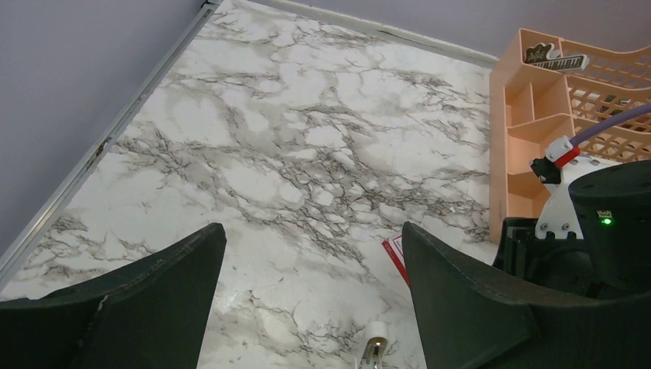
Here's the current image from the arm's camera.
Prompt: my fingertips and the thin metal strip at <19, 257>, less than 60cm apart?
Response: Yes

